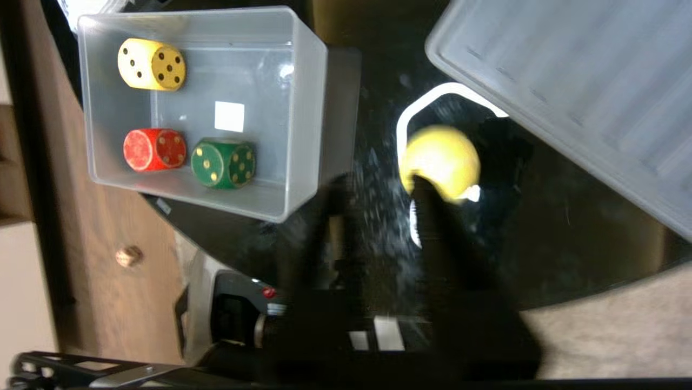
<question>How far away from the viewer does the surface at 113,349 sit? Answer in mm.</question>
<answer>approximately 1329 mm</answer>
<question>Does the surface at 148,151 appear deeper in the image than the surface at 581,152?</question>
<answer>yes</answer>
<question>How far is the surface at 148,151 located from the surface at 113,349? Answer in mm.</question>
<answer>approximately 1326 mm</answer>
